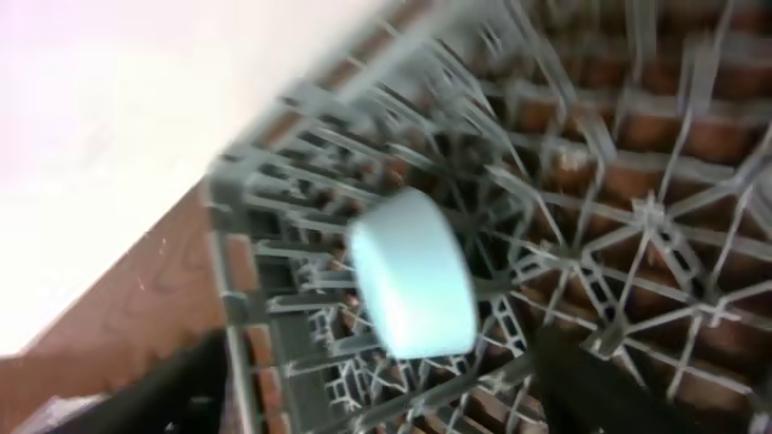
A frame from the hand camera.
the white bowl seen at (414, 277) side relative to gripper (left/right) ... right
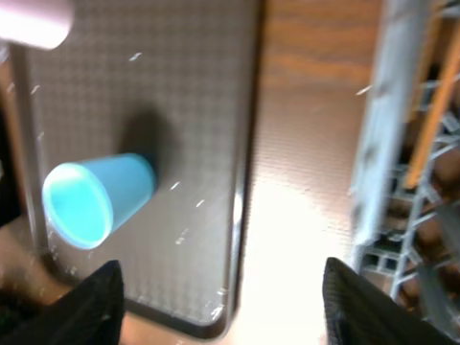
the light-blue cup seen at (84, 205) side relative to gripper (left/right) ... left
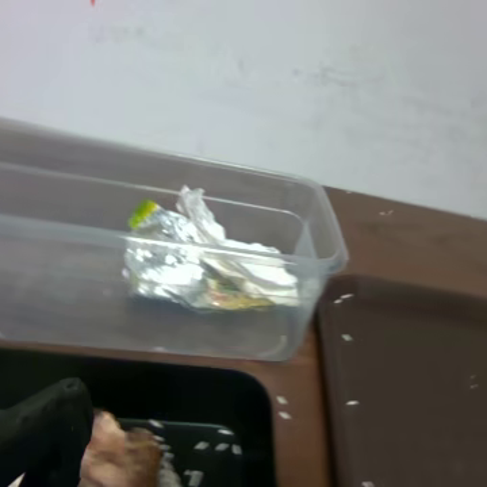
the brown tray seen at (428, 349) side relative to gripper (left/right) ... right
